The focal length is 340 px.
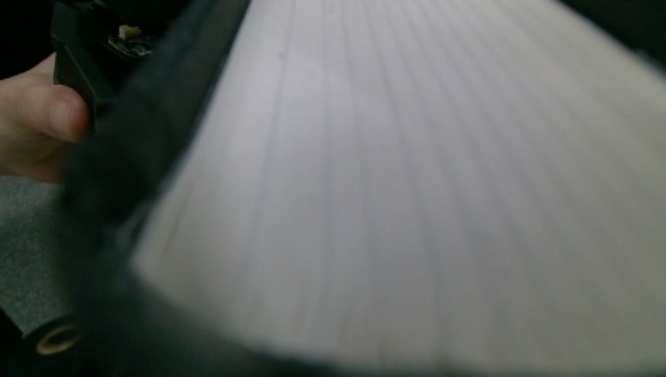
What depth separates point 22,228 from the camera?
49.01 inches

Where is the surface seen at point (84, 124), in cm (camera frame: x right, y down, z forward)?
(-10.7, -2.7, 14.5)

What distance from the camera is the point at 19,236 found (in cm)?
121.7

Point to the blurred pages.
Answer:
(440, 195)

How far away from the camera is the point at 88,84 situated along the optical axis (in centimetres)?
13.2

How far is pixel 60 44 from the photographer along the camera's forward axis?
135mm

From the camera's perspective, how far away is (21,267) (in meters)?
1.121

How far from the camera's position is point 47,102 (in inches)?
5.66

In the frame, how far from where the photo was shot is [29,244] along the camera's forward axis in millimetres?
1192

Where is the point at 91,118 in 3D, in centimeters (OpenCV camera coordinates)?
(-10.2, -2.9, 14.4)

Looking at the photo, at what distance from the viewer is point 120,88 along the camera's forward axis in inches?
5.81
